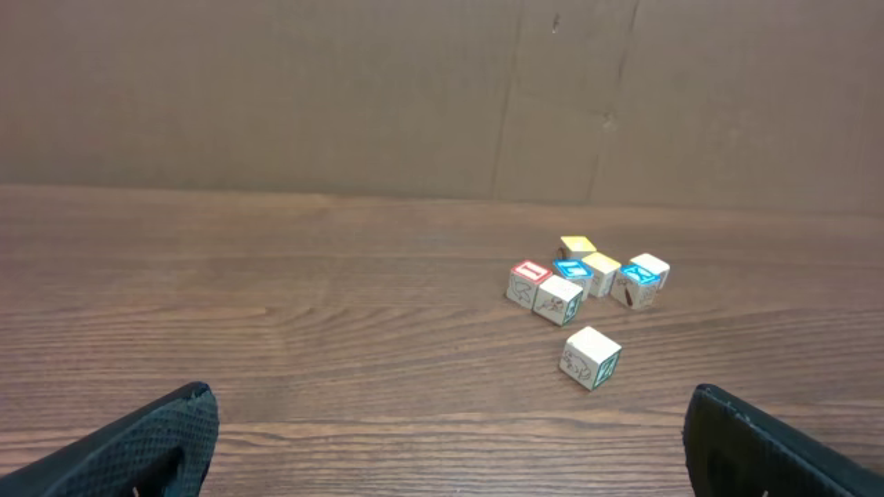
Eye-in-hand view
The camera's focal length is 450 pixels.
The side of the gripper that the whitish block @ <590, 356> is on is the right.
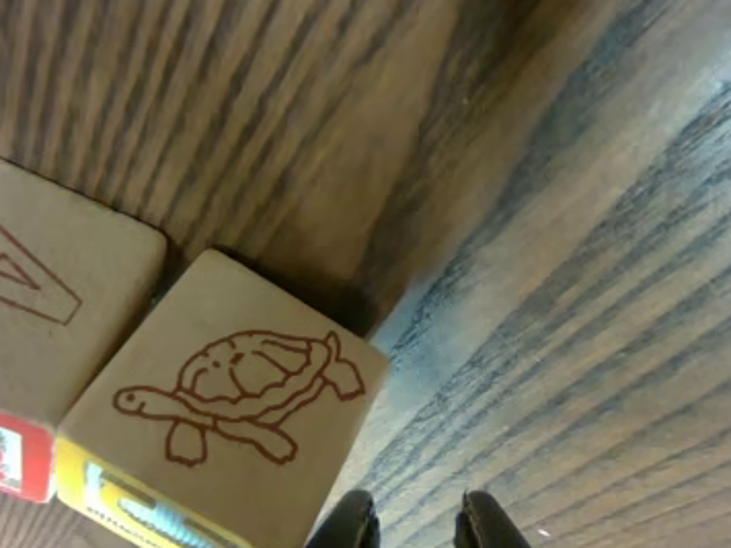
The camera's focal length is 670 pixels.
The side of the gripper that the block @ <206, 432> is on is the left.
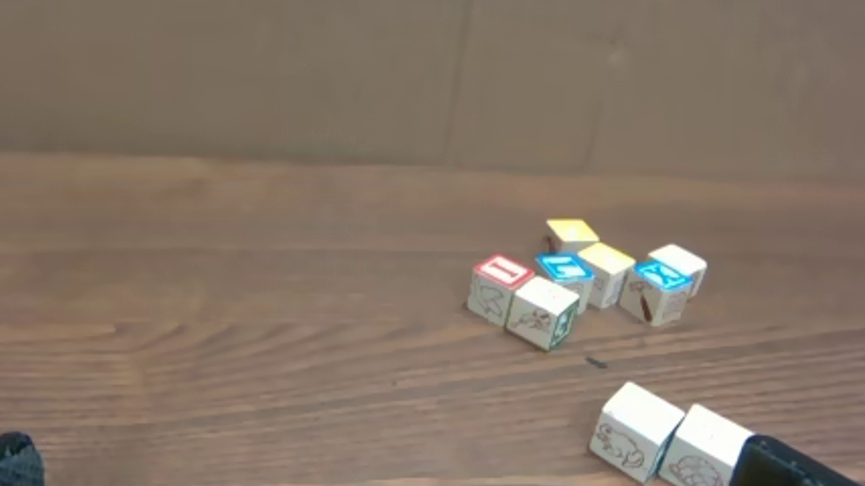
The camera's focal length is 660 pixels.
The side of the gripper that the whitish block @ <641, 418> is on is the right.
